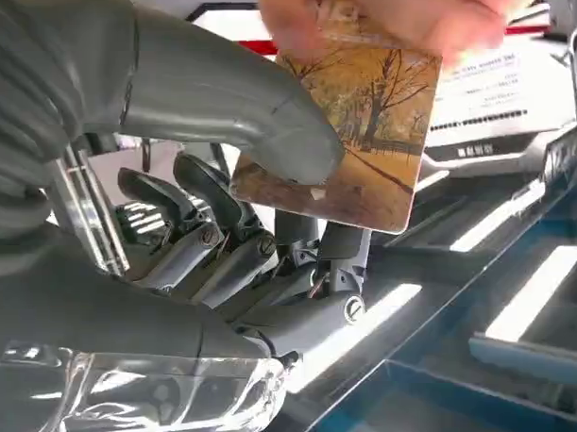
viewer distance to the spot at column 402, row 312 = 307 cm
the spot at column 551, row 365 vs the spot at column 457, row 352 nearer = The spot at column 551, row 365
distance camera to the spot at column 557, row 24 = 243 cm
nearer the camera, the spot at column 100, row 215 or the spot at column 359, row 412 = The spot at column 359, row 412
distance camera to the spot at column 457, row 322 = 267 cm
